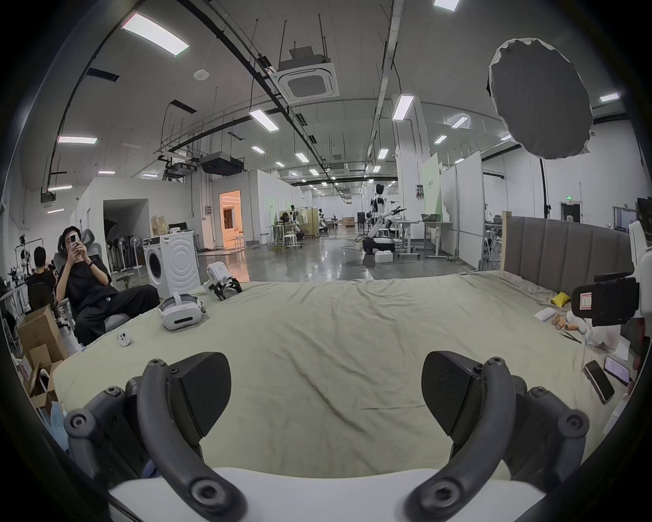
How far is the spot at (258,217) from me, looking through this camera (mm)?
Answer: About 6664 millimetres.
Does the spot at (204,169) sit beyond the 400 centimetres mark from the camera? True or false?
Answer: True.
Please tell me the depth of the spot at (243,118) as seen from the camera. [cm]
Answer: About 370.4 centimetres.
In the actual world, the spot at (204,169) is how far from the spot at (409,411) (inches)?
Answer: About 311.2 inches.
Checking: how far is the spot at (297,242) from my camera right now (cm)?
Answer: About 590.3 centimetres.
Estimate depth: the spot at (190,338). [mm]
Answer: About 504 millimetres.
